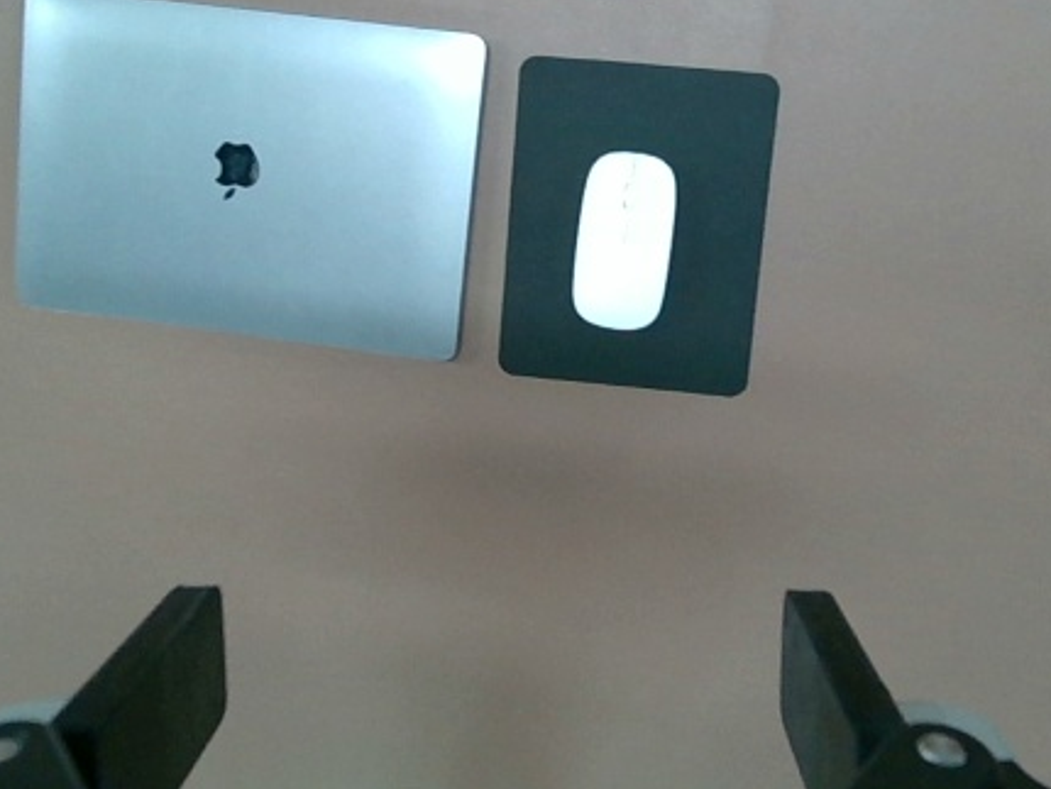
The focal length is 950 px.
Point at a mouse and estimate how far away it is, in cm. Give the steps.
Location: (624, 243)
Edge pixels: (614, 327), (634, 152)
Span in the image = sqrt((634 - 614)**2 + (327 - 152)**2) = 176 px
Physical span ~ 11.3 cm
Depth = focal length * physical span / span in the image = 950 * 11.3 / 176 = 61.0 cm
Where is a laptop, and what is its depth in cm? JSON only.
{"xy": [243, 172], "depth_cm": 61.4}
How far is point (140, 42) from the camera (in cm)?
60.9
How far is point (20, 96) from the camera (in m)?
0.622
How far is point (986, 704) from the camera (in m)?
0.632
